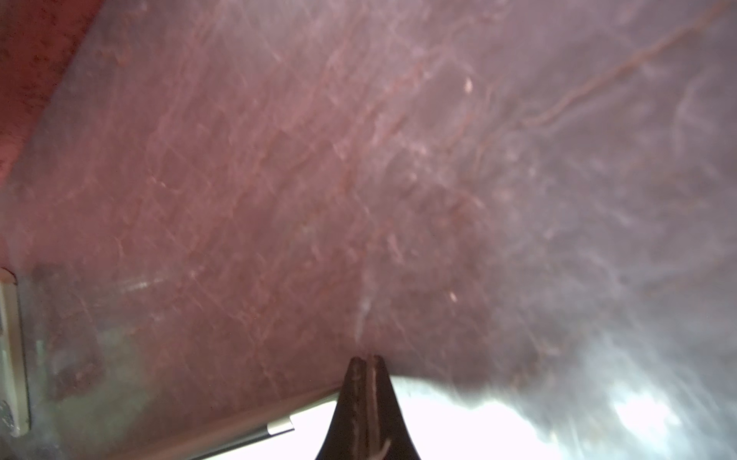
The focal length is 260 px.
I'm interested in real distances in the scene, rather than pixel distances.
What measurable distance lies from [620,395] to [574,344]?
0.052 ft

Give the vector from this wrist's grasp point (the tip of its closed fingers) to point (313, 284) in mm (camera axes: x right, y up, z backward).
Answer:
(-21, 28, -10)

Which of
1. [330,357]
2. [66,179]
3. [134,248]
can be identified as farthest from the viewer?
[66,179]

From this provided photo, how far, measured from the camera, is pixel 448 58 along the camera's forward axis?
0.263ft

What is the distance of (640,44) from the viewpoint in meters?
0.064

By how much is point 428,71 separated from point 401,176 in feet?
0.104

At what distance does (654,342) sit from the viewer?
6.8 cm

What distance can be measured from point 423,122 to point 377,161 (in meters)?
0.020

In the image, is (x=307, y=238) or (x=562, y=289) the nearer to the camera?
(x=562, y=289)

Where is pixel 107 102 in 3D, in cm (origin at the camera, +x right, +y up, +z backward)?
(-14.5, 6.4, -14.6)

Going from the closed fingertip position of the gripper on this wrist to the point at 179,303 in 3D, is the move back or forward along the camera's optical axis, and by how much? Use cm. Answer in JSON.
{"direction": "forward", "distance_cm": 4.1}

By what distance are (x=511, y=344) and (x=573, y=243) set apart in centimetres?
3.4

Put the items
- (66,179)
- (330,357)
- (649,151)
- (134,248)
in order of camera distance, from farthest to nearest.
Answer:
(66,179)
(134,248)
(330,357)
(649,151)

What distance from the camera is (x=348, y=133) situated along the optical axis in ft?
0.310

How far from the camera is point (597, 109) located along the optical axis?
0.068 m

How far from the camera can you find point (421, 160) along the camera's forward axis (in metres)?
0.086

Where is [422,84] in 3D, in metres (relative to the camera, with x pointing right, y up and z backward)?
(0.019, 0.042, -0.084)

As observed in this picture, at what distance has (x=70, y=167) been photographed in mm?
168

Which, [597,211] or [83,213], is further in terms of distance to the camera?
[83,213]

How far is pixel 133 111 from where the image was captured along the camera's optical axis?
0.138m

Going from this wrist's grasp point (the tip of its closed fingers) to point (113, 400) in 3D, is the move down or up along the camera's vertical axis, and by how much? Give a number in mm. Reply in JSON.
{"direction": "down", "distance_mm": 59}

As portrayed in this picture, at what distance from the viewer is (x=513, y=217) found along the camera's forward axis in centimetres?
7.8

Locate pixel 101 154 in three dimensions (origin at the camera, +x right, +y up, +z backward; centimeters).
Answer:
(-15.6, 3.9, -15.3)

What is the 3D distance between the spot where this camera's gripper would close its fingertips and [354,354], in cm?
0.7

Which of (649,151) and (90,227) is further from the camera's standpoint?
(90,227)

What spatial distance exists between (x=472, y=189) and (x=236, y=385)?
0.133m

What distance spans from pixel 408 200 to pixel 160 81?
0.443 ft
